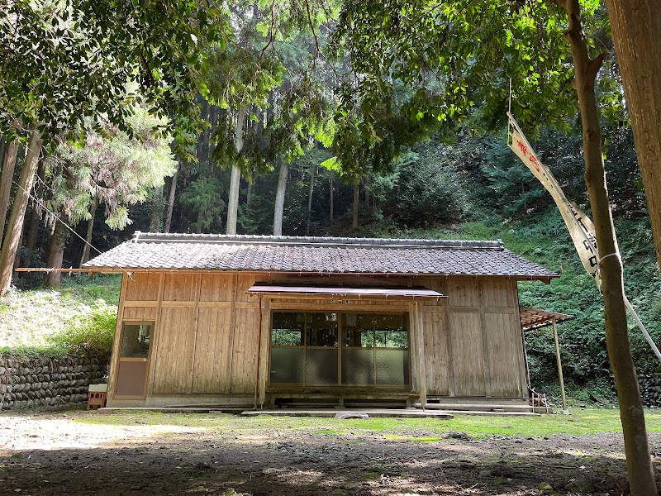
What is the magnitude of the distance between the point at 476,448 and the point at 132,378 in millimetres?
7806

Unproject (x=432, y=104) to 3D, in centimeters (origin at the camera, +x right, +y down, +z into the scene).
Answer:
(123, -173, 550)

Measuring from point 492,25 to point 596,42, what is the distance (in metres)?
2.01

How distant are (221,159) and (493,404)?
25.8 ft

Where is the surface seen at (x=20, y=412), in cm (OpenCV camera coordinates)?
(-579, 306, 852)

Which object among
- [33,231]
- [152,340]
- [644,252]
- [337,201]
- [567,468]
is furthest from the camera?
[337,201]

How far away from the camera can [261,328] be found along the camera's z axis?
9.91m

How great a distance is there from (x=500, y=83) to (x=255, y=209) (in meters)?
22.2

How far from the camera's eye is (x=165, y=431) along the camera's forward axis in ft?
20.4

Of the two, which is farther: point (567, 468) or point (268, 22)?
point (268, 22)

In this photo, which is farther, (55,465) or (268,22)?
(268,22)

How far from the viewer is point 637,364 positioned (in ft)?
41.3

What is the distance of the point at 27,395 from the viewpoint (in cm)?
923

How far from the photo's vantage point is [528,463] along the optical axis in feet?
12.2

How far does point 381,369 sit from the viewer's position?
9992 millimetres

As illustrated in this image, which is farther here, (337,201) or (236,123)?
(337,201)

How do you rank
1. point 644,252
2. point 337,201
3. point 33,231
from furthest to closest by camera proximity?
point 337,201
point 33,231
point 644,252

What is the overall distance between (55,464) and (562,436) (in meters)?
5.77

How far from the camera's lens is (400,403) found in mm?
9953

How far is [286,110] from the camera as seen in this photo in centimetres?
604

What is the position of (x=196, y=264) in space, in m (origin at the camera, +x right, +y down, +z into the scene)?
(-2.93, 0.35, 9.96)

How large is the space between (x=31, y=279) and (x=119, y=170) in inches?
408

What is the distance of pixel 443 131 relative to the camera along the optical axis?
5.75 meters
